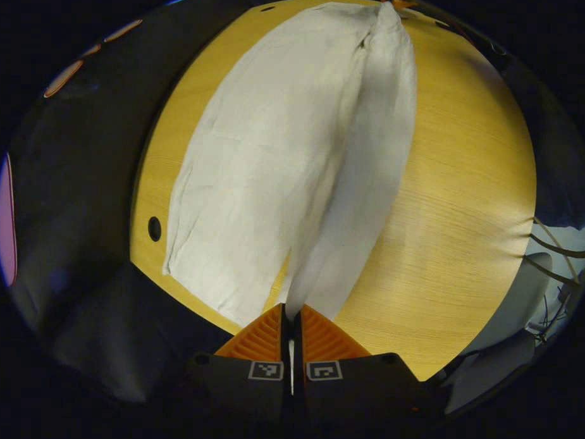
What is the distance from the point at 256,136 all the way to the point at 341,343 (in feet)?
0.85

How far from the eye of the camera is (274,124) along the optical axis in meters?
0.23

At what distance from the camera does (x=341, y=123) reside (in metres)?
0.20

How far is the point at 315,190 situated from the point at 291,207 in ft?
0.11

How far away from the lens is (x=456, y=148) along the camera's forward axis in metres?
0.16

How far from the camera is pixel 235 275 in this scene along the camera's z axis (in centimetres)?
25.8

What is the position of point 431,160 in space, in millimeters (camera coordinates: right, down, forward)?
(149, -74, 173)

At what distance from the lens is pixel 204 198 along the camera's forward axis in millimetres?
270

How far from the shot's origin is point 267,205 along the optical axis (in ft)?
0.78

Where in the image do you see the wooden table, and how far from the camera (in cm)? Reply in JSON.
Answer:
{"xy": [458, 201], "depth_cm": 16.3}

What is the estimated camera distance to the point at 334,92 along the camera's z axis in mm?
201

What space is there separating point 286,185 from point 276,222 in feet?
0.17

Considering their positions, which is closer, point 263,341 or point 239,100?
point 263,341

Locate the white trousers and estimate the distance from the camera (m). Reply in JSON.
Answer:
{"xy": [281, 151], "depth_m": 0.230}

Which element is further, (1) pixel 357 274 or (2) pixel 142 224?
(2) pixel 142 224

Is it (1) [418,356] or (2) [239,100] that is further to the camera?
(2) [239,100]

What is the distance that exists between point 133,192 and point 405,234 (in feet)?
1.71

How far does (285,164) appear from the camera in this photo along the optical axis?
8.94 inches

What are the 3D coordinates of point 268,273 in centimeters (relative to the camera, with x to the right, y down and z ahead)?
(-3.0, 7.7, 24.4)
